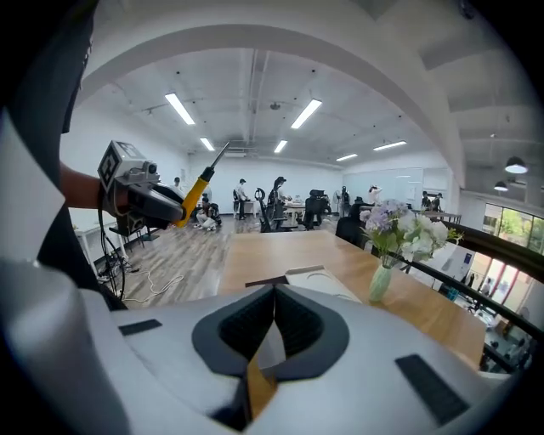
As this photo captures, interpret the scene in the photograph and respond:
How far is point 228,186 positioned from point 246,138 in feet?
6.792

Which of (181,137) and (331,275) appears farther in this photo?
(181,137)

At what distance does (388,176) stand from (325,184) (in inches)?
107.15

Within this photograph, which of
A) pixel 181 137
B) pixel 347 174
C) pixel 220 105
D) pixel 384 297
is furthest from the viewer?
pixel 347 174

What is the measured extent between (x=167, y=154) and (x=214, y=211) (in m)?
2.624

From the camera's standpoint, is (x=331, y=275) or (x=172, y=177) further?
(x=172, y=177)

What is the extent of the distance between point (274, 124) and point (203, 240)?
4.022 metres

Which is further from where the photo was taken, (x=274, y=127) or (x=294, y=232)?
(x=274, y=127)

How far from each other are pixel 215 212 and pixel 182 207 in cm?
410.4

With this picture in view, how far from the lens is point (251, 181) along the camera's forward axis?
206.87 inches

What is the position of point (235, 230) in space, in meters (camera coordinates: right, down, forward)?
(-1.112, 0.278, 3.652)

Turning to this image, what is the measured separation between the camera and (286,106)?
8.779ft

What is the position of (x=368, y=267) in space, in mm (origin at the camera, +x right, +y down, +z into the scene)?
(454, 222, 518)

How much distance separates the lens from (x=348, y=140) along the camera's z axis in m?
4.021

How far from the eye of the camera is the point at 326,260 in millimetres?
609

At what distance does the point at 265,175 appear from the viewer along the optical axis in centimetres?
531.3

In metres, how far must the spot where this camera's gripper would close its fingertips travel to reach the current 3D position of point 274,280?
0.300

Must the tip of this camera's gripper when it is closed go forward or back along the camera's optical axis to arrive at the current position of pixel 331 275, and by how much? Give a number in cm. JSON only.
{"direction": "forward", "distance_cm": 26.2}

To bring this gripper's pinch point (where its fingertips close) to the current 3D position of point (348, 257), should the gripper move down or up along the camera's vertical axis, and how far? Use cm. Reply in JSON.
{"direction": "down", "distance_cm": 14.4}

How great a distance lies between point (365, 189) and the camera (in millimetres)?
4475

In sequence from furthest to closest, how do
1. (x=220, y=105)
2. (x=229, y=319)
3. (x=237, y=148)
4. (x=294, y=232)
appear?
(x=237, y=148)
(x=220, y=105)
(x=294, y=232)
(x=229, y=319)

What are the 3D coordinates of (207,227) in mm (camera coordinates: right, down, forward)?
(-1965, 181, 3566)

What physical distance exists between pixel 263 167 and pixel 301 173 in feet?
5.634

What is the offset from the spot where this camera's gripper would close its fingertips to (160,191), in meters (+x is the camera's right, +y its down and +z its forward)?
(-0.207, -0.109, 0.085)

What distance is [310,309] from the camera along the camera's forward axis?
72mm

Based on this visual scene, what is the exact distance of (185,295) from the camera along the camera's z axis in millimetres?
1168

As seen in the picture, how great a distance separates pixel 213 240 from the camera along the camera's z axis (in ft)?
9.416
